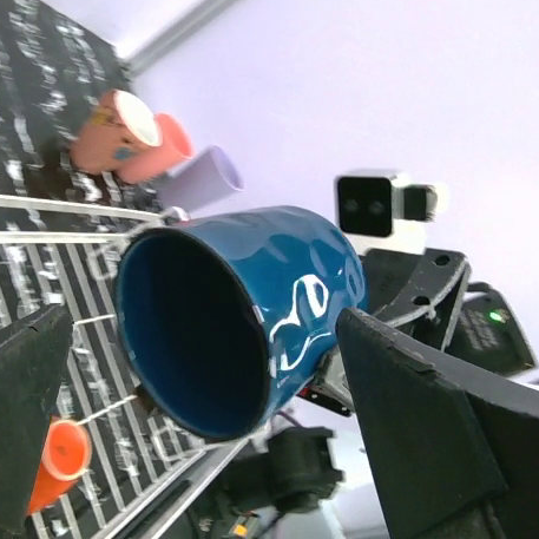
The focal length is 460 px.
If a text caption were centered exactly between the orange cup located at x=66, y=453 and the dark blue mug, on which side of the caption would the orange cup be: left or right?
left
If the orange cup were spun around to face directly toward the dark blue mug, which side of the picture would it be facing, left or right?
right
If you spun the picture half a turn, which of the dark blue mug or the orange cup would sit lower in the frame?
the dark blue mug
Would a line sliding down from the top of the photo reach the orange cup before the dark blue mug?
no
